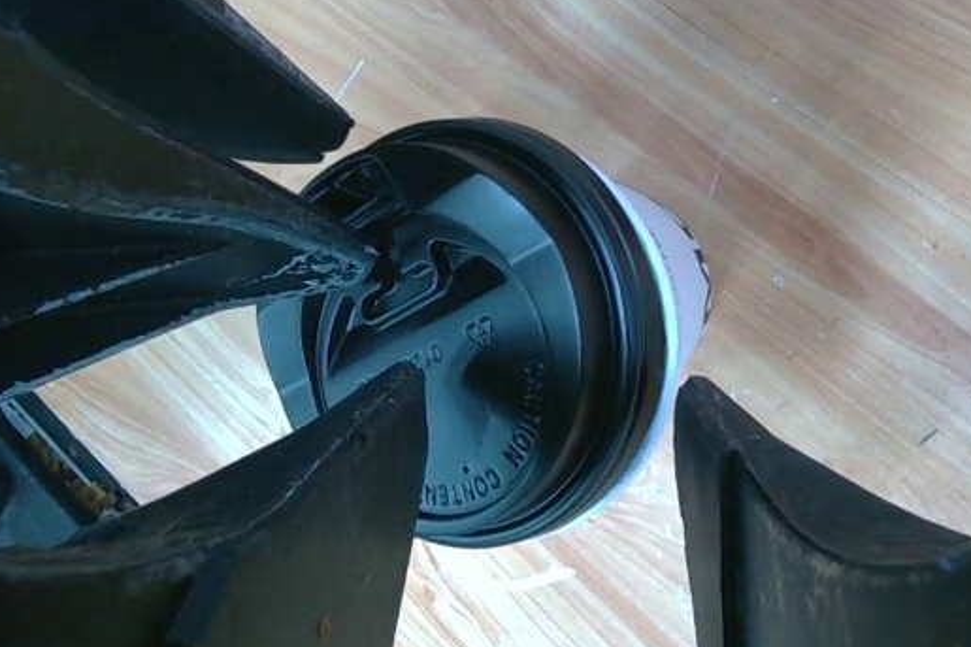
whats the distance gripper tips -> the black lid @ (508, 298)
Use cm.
1.8
